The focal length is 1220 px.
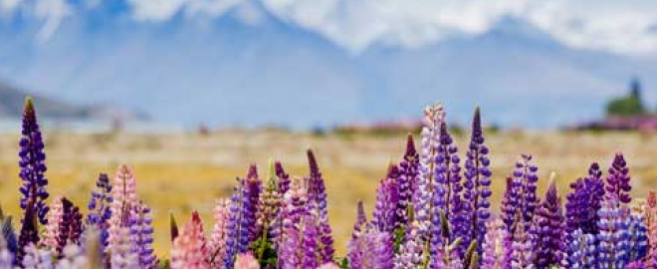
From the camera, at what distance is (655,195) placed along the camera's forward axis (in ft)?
17.5

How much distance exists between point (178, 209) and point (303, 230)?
49.5m

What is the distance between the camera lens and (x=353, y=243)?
4.34 m

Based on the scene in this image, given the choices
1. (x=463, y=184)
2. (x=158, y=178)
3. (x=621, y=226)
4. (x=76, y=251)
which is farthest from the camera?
(x=158, y=178)

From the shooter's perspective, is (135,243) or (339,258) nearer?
(135,243)

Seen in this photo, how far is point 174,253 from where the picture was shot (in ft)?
11.9

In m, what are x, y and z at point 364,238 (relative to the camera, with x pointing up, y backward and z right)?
(-0.35, -4.06, 0.12)

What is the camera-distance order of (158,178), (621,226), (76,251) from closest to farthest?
(76,251)
(621,226)
(158,178)

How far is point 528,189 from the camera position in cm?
526

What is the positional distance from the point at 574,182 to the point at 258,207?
137cm

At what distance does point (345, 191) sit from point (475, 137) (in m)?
59.7

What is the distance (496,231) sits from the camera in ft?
14.1

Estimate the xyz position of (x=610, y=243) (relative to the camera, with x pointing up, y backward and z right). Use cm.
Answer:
(-38, -427, 99)

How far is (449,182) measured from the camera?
490 cm

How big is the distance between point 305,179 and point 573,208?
3.89 ft

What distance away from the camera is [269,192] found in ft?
17.0

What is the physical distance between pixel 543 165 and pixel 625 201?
7145 centimetres

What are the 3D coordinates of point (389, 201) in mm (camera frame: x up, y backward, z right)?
(-292, -5290, 266)

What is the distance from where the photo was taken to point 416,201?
16.5ft

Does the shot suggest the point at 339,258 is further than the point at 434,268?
Yes

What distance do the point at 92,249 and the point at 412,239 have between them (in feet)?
6.74

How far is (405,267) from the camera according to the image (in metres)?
4.77
